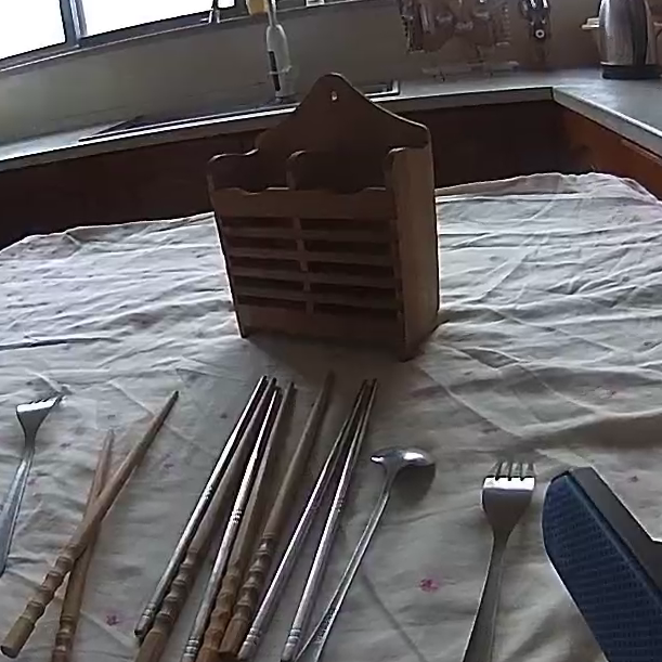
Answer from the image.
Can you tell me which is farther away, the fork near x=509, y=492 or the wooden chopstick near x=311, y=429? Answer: The wooden chopstick.
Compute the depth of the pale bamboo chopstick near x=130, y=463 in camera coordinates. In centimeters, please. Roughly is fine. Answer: Its depth is about 34 centimeters.
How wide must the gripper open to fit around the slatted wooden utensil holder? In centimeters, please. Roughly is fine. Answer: Somewhere near 15 centimeters.
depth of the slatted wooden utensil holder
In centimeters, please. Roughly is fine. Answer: 41 centimeters, roughly.
